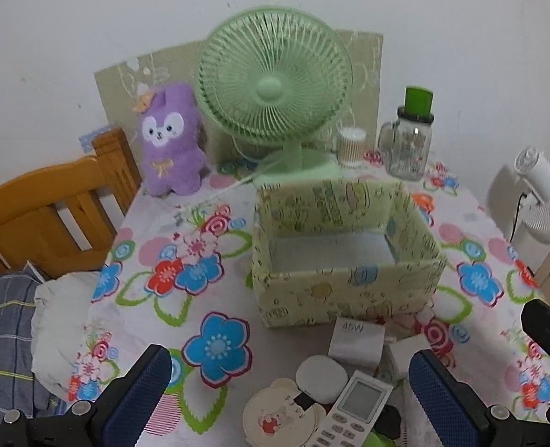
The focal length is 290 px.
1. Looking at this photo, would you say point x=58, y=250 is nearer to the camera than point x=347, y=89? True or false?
false
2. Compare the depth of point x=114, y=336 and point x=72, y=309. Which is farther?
point x=72, y=309
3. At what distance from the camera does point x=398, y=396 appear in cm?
23.6 centimeters
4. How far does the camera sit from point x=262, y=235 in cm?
31.1 centimeters
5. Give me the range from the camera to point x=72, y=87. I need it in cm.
46.4 centimeters
